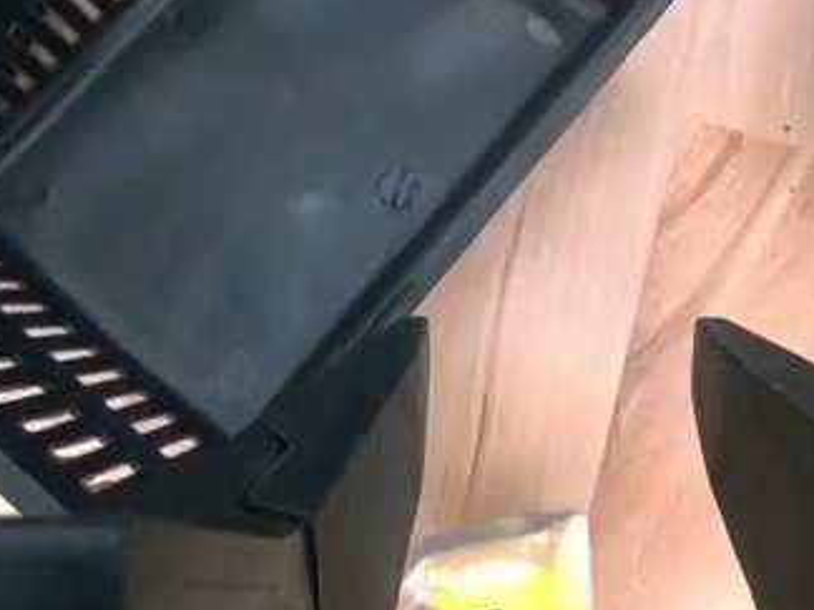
Query: Do you know how far the fingertips are from the empty basket at x=204, y=129? Reply in plain English.
Result: My estimate: 110mm.
